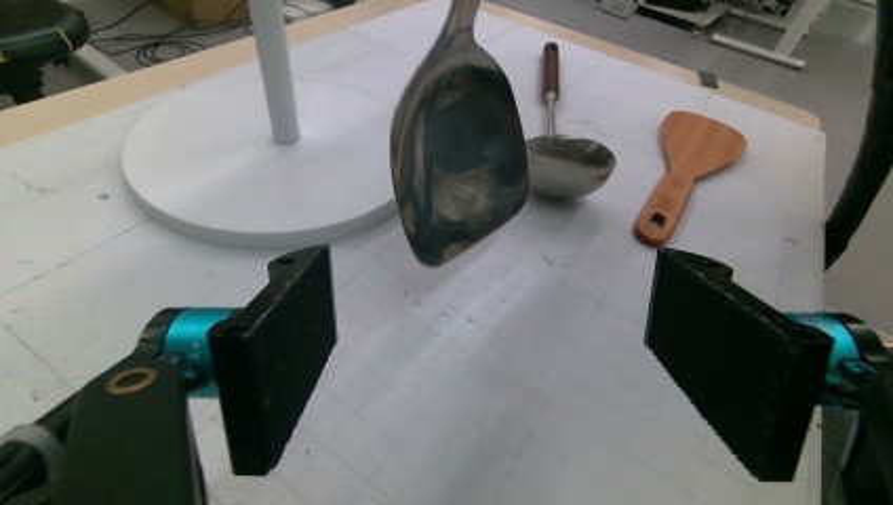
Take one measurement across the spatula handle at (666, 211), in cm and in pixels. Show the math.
Real span ~ 2.5 cm
Edge pixels: (648, 202), (680, 218)
Apparent span = sqrt((680 - 648)**2 + (218 - 202)**2) = 36 px
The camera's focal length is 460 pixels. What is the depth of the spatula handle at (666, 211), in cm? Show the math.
Distance = focal length * real span / apparent span = 460 * 2.5 / 36 = 31.9 cm
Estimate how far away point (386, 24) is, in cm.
54.6
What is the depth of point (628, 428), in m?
0.219
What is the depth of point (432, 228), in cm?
20.0
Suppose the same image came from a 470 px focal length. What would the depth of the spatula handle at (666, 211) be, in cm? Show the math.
Distance = focal length * real span / apparent span = 470 * 2.5 / 36 = 32.6 cm
